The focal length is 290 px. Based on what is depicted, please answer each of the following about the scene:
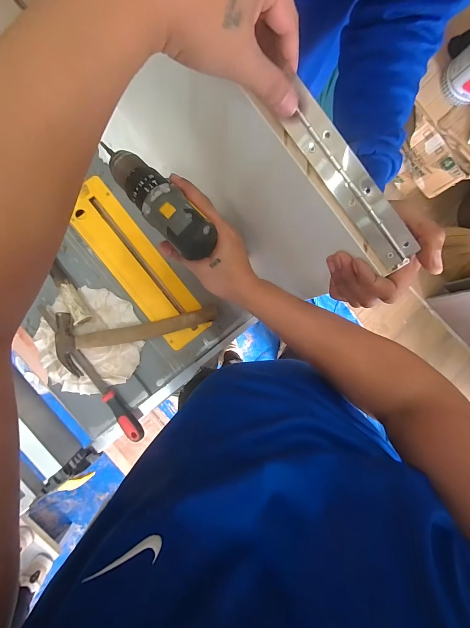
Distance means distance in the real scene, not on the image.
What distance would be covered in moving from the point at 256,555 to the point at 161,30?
0.333 m

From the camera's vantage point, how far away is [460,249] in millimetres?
1408

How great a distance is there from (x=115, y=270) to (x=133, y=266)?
35 mm

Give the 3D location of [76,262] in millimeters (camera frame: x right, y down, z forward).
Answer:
(-299, -97, 554)

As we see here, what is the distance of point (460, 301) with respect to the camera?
149.4cm

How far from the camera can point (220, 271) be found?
1.217ft

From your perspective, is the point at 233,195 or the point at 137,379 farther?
the point at 137,379

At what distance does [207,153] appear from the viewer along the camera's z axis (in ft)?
1.301

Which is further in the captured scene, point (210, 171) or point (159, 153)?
point (159, 153)

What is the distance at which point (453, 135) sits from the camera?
1131 millimetres

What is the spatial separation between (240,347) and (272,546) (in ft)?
4.095

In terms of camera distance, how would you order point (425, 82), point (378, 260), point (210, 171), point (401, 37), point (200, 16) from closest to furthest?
point (200, 16), point (378, 260), point (401, 37), point (210, 171), point (425, 82)

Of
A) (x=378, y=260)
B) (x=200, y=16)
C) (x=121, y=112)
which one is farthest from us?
(x=121, y=112)

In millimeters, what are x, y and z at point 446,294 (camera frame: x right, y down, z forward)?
(1085, -101, 1510)

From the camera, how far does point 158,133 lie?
1.812ft

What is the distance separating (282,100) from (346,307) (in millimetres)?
1351

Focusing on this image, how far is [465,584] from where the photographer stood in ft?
0.511

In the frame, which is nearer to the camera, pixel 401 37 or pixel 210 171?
pixel 401 37

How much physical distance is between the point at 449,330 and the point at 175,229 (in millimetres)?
1662

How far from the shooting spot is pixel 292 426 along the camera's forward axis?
28.2cm

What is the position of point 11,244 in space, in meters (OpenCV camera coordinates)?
(-0.130, -0.041, 0.172)

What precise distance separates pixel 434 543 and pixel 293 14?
1.214 ft

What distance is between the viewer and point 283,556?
7.62 inches
